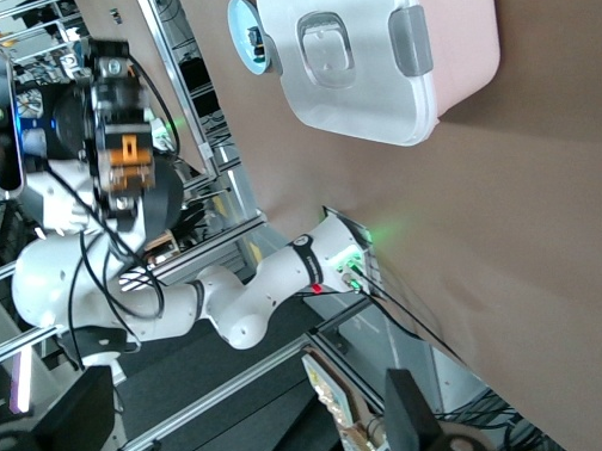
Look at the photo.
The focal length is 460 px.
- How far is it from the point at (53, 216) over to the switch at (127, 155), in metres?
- 0.133 meters.
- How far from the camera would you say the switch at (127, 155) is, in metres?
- 0.328 meters.
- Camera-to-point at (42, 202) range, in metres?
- 0.386 meters.
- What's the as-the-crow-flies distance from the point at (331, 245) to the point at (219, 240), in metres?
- 0.820 meters.
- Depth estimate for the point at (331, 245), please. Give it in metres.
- 1.140 meters.
